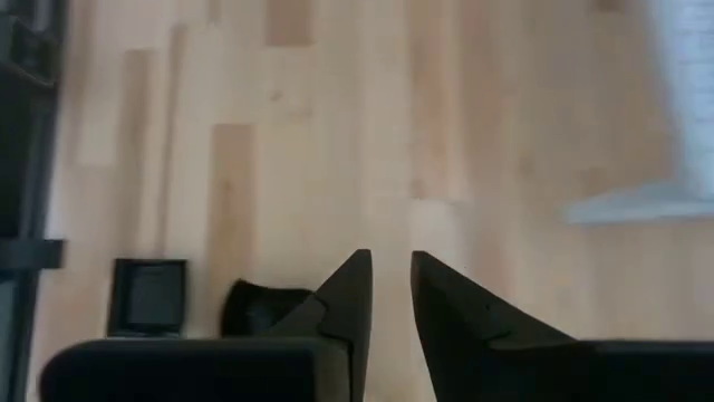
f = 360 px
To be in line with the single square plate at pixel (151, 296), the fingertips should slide 18.2 cm to the left.
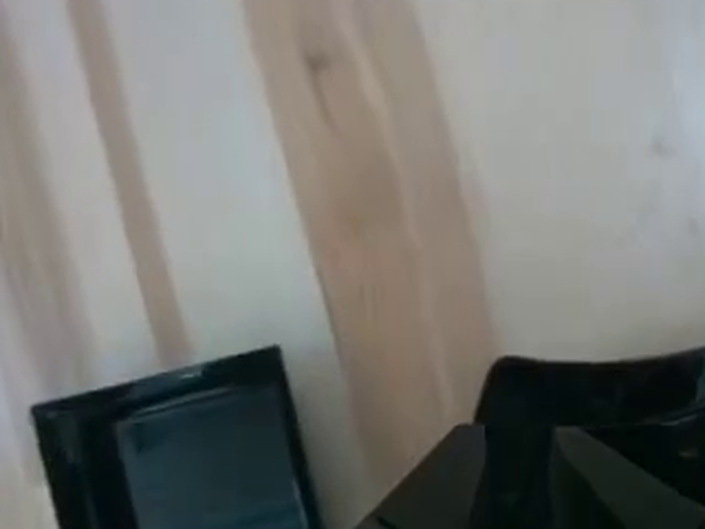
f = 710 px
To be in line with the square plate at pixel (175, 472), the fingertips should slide 7.5 cm to the left.
